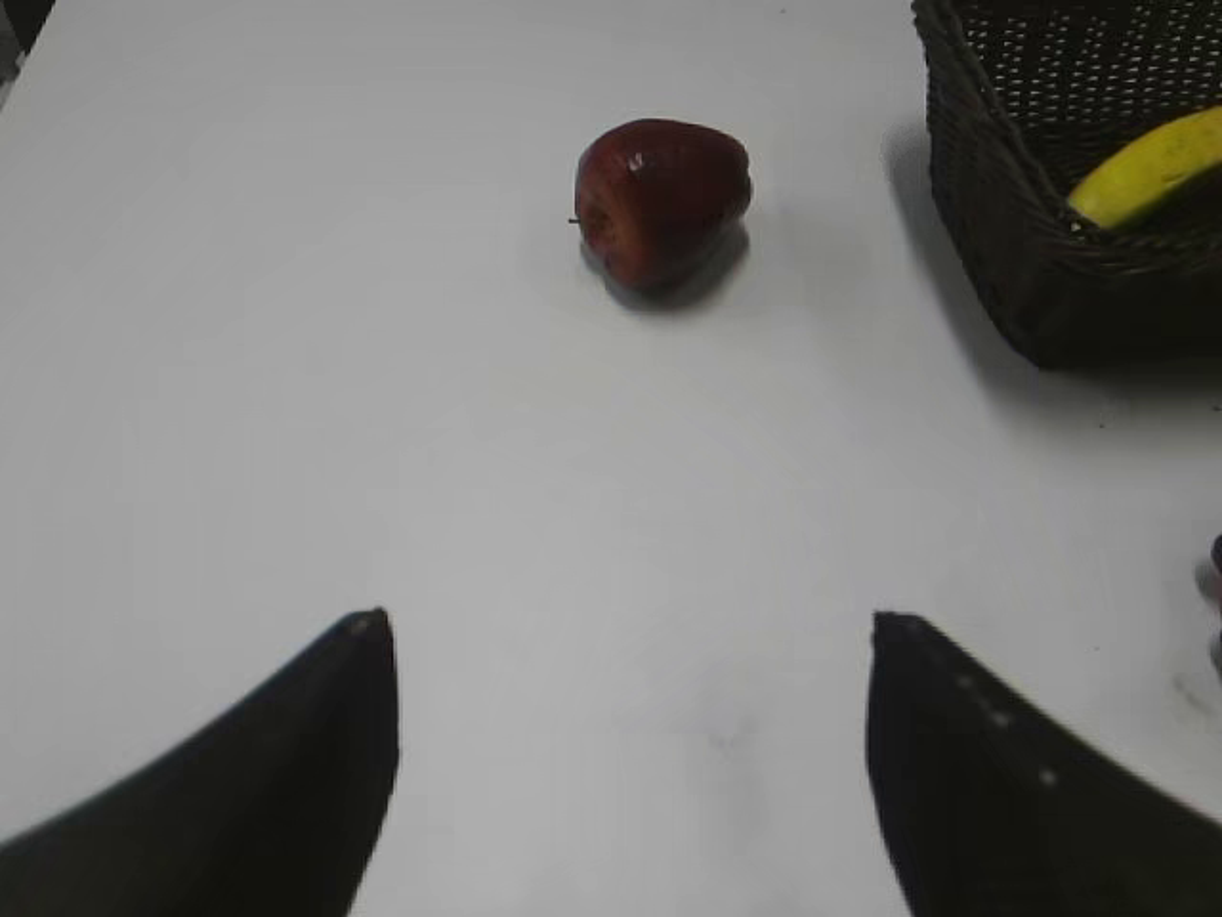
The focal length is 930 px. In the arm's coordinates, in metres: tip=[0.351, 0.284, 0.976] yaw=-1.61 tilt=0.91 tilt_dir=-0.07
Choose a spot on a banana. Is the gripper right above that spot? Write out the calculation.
Banana: pixel (1150, 170)
Going straight down, the gripper lands at: (593, 885)
Gap right in the picture ≈ 0.245 m
Gap up in the picture ≈ 0.292 m
Picture right, in the arm's axes = (cos(yaw), sin(yaw)) = (cos(-1.61), sin(-1.61)) = (-0.039, -0.999)
Picture up, in the arm's axes = (-sin(yaw), cos(yaw)) = (0.999, -0.039)
Move = gap right × picture right + gap up × picture up = 0.245 × (-0.039, -0.999) + 0.292 × (0.999, -0.039) = (0.282, -0.256) m
New position = tip + move = (0.351, 0.284) + (0.282, -0.256) = (0.633, 0.028) m
Length of the move = √(0.282² + (-0.256)²) = 0.381 m
Lined up (within 0.02 m)? 0.381 ≥ 0.02, so no
